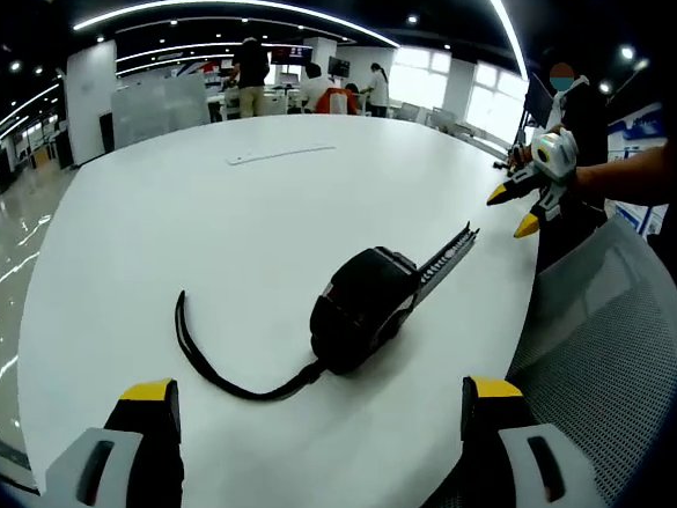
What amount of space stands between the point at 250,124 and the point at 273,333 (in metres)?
0.92

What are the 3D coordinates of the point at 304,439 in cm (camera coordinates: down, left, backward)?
(12.4, 2.2, -12.9)

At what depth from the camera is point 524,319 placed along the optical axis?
232 mm

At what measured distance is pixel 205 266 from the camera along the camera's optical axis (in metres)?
0.24

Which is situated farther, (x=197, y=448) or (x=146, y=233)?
(x=146, y=233)

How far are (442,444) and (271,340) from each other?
0.16 metres

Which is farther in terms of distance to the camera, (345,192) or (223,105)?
(223,105)

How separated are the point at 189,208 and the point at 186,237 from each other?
0.08 m

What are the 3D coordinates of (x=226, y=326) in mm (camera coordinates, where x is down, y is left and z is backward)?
(62, 97, -189)

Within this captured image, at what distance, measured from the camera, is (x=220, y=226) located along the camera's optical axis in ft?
0.97

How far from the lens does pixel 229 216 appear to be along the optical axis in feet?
1.03

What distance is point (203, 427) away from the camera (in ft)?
0.40

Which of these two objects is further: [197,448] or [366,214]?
[366,214]

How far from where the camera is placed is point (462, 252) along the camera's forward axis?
1.035ft

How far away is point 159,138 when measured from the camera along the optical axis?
2.343 feet

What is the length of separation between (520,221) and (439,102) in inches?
217.32

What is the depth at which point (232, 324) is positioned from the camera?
0.19 m

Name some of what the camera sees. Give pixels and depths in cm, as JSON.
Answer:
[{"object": "case", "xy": [363, 304], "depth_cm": 14.3}]
